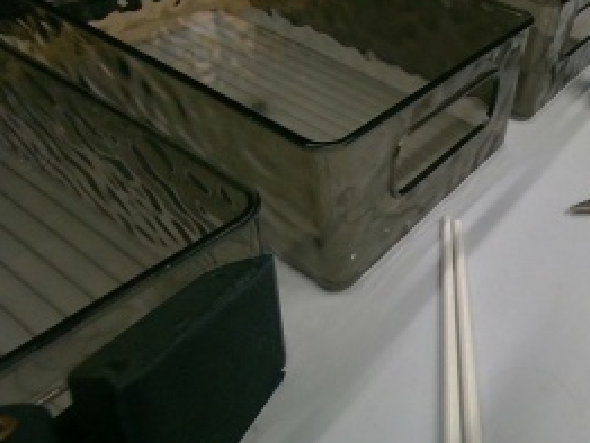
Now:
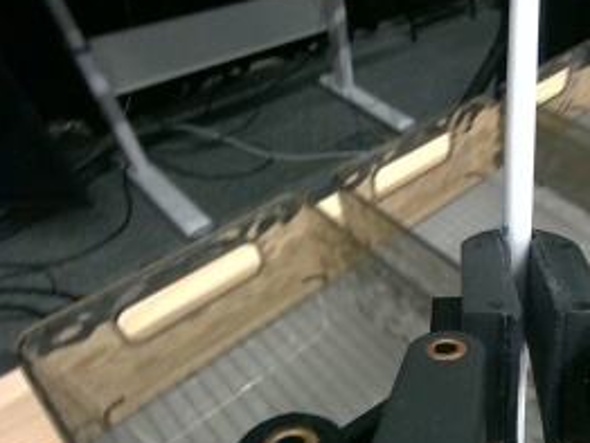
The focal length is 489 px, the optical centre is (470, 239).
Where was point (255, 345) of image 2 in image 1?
out of view
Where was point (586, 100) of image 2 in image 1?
out of view
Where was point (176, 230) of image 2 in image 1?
out of view
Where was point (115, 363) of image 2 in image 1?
out of view
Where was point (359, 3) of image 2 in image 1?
out of view
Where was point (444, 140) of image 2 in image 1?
out of view
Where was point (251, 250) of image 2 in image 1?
out of view
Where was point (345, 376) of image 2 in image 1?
out of view
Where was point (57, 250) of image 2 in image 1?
out of view
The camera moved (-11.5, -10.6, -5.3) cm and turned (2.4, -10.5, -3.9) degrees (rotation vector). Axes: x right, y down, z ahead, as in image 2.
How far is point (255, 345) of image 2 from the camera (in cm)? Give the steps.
In image 1: out of view, so can't triangulate
Depth by eye ≈ 31.5 cm
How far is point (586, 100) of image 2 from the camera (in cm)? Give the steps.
In image 1: out of view, so can't triangulate
Depth by eye ≈ 53.5 cm
